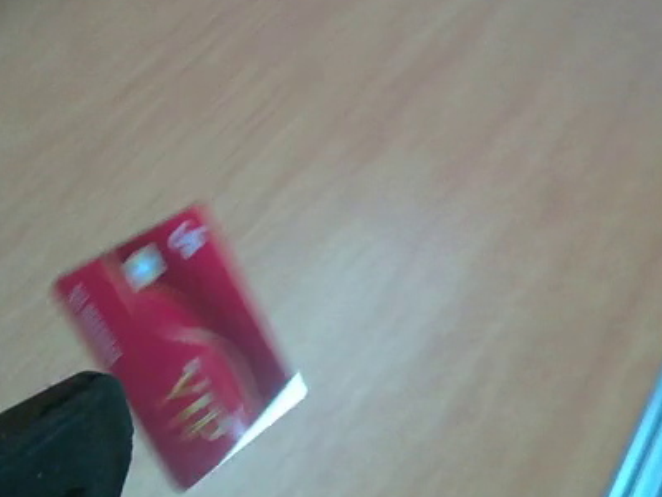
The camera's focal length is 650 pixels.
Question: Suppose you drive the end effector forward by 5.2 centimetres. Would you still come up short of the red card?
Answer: Yep.

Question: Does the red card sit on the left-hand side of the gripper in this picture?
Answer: Yep.

